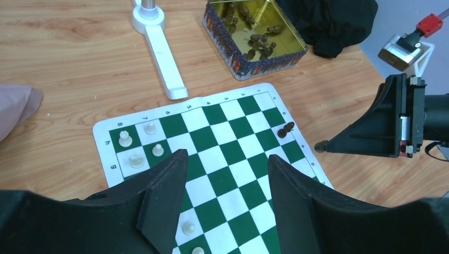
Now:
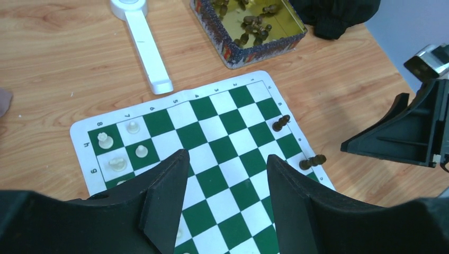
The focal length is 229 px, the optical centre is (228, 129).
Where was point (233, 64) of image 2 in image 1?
[242, 76]
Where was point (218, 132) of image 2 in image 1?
[228, 136]
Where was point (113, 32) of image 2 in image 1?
[134, 43]
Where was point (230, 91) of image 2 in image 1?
[238, 100]
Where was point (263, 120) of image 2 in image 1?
[269, 127]
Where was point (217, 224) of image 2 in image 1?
[227, 221]
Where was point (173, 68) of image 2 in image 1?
[187, 77]
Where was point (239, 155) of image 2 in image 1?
[247, 158]
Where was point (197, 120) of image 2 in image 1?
[208, 125]
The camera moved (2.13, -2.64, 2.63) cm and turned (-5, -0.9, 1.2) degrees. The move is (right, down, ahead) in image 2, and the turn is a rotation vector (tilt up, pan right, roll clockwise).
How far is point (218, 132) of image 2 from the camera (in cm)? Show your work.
Match in image 1: (228, 136)
Lens distortion: small
Without the rotation = (228, 136) rotated by (5, 0.9, -1.2) degrees = (232, 116)
Disparity in y = 116 - 132 = -16 px
Pixels from centre = 116 - 129 = -13 px
Depth = (focal length · move down - pixels from centre · move ahead) / disparity = (229 · (-2.64) - (-13) · 2.63) / (-16) = (-604.56 - (-34.19)) / (-16) = -570.37 / (-16) = 35.6 cm
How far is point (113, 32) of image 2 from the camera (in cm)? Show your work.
Match in image 1: (134, 43)
Lens distortion: small
Without the rotation = (134, 43) rotated by (5, 0.9, -1.2) degrees = (133, 22)
Disparity in x = 133 - 113 = 20 px
Pixels from centre = 133 - 228 = -95 px
Depth = (focal length · move right - pixels from centre · move ahead) / disparity = (229 · 2.13 - (-95) · 2.63) / 20 = (487.77 - (-249.85)) / 20 = 737.62 / 20 = 36.9 cm
